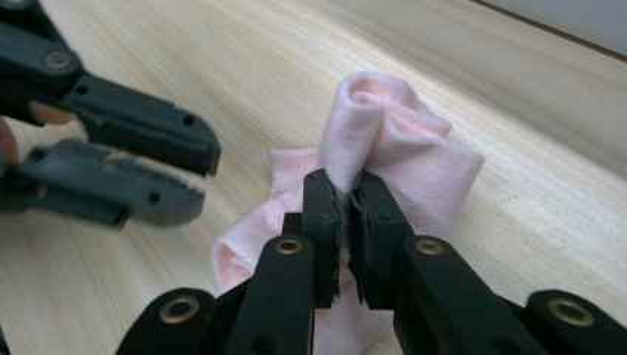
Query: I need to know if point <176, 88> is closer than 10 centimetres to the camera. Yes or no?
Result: No
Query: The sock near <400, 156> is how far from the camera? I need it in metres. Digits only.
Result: 0.091
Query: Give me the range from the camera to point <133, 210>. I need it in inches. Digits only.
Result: 3.3
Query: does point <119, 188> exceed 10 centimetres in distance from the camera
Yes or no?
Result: No
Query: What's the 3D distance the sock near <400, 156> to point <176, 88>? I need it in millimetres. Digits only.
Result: 135
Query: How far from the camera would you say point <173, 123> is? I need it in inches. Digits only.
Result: 3.4
